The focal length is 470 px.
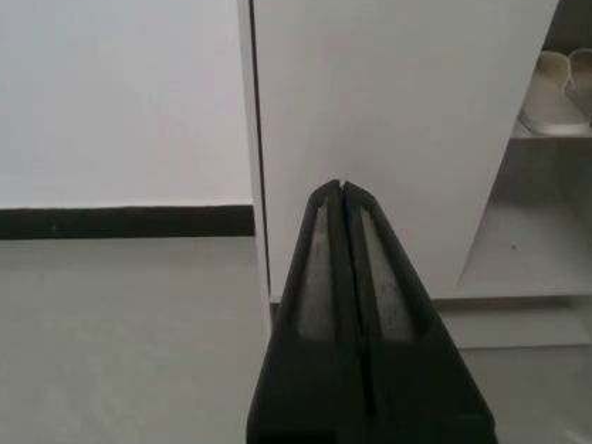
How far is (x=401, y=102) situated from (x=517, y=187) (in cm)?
46.5

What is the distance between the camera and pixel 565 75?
58.4 cm

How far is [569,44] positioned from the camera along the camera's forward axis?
66.7 centimetres

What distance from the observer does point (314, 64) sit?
0.39 meters

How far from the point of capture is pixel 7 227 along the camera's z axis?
2.824 feet

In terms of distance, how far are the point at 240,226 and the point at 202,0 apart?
15.61 inches

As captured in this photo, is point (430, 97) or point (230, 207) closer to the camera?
point (430, 97)

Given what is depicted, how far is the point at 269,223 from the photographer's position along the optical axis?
50.8cm

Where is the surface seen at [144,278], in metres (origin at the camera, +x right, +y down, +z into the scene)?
(-0.268, 0.100, 0.829)

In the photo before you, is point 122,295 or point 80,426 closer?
point 80,426

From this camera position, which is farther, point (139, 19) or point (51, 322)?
point (51, 322)

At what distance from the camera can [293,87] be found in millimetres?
403

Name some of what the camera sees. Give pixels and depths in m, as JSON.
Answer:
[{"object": "beige slippers", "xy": [587, 91], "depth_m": 0.577}]

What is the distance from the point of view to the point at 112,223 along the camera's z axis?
2.823ft

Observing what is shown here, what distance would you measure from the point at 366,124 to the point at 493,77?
4.68 inches

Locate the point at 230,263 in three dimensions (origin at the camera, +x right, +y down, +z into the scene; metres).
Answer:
(-0.118, 0.074, 0.845)

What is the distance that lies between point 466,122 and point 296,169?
0.557 feet

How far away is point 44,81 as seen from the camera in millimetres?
692
